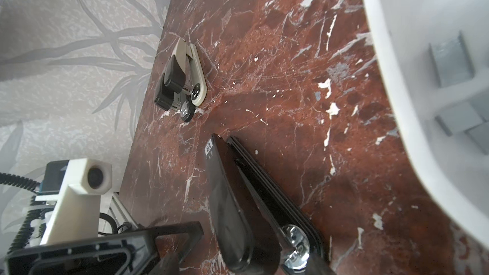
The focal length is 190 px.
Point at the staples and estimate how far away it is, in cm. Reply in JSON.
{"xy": [452, 62], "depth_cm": 10.7}
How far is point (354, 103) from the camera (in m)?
0.146
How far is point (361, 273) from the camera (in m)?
0.121
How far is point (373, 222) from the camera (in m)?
0.122
